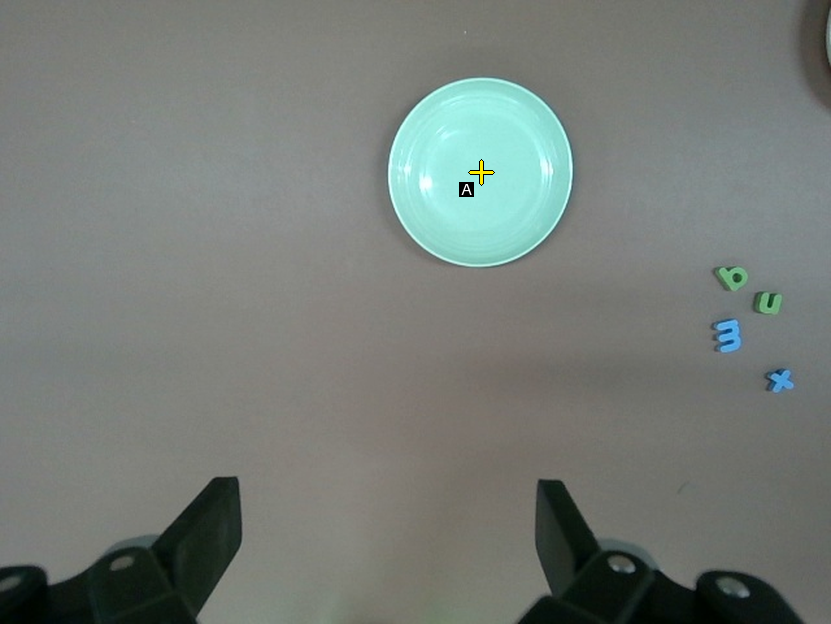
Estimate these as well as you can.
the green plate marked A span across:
0.200 meters
